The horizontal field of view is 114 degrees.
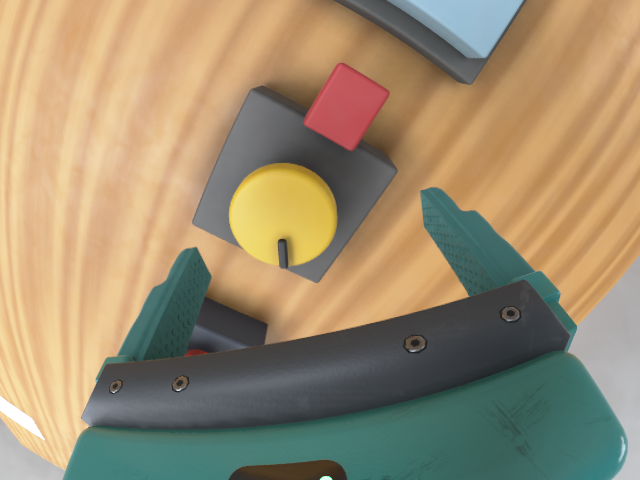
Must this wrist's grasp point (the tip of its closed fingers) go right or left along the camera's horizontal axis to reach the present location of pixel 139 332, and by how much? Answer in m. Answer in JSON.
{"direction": "left", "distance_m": 0.060}

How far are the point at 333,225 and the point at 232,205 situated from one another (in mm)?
65

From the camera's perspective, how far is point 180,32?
0.203 meters

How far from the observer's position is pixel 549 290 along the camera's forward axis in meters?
0.070

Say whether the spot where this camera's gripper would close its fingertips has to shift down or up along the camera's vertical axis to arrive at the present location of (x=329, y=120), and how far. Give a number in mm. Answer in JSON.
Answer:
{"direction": "up", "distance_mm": 69}

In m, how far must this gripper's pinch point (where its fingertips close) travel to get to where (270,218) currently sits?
0.055

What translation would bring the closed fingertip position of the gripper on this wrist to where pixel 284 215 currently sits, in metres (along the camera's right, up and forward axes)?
(-0.017, 0.013, 0.046)

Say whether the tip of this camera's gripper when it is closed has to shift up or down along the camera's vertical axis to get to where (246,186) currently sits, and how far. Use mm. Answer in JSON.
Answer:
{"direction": "up", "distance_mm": 30}

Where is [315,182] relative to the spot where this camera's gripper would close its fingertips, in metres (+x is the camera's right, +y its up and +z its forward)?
(0.003, 0.032, 0.036)

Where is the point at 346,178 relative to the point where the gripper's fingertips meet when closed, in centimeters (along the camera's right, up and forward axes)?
(2.4, 4.2, 7.5)

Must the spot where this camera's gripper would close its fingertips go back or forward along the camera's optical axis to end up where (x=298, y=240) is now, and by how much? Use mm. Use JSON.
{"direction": "forward", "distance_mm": 55}

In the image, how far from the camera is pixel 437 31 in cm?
17.6

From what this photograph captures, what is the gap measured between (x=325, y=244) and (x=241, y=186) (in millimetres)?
65

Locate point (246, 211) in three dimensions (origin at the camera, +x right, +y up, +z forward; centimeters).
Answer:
(-4.6, 1.8, 19.7)

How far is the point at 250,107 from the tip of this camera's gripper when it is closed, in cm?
10.8

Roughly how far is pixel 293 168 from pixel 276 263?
2.62 inches

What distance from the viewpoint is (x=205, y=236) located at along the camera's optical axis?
0.980ft

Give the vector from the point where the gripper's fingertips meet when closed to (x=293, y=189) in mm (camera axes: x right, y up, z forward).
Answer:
(-11, 28, 37)

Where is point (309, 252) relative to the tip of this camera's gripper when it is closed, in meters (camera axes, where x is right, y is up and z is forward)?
(-0.002, -0.010, 0.060)

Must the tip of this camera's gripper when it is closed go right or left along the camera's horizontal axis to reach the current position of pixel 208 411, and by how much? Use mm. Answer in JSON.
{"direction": "left", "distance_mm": 17}
